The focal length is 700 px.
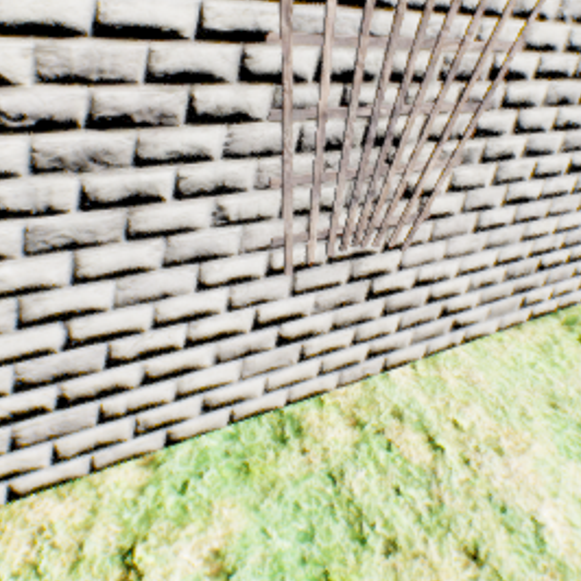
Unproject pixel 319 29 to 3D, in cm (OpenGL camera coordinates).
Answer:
(8, 72, -183)

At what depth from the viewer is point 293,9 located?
175cm

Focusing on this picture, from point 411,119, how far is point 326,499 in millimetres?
1339

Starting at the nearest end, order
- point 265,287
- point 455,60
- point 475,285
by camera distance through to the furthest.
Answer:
point 455,60, point 265,287, point 475,285

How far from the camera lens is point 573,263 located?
3632 mm

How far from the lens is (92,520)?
2.36 m

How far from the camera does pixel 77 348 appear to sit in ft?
6.92

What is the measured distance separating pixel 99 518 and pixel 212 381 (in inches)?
20.8

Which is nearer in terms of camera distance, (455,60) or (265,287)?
(455,60)

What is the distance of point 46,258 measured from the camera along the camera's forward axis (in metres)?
1.85

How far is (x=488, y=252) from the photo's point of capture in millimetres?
3071

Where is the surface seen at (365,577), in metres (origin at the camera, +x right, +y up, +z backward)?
(0.25, -0.86, -2.37)

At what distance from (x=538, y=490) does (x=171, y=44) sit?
85.4 inches

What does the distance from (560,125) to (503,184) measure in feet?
1.14

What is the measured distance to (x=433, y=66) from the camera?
2117 mm

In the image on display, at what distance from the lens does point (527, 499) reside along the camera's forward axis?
276 centimetres

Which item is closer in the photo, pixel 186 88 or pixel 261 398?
pixel 186 88

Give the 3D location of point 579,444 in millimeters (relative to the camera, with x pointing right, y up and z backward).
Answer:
(1240, -629, -3066)

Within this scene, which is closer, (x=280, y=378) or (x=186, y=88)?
(x=186, y=88)

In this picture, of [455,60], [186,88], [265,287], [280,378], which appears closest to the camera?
[186,88]

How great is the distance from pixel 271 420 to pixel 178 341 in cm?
67

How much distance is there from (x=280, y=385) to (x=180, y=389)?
463 mm

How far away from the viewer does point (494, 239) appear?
3.03 metres
